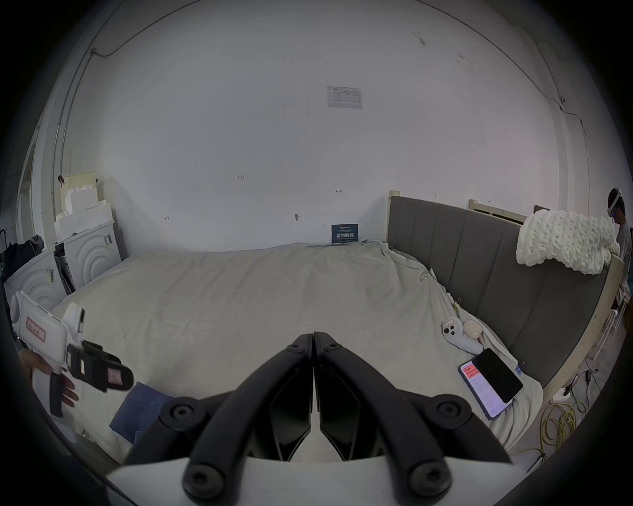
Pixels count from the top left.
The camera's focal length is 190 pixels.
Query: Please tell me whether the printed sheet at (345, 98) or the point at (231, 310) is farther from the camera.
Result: printed sheet at (345, 98)
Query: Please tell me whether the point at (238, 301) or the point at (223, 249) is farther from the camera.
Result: point at (223, 249)
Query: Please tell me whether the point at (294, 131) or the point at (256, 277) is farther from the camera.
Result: point at (294, 131)
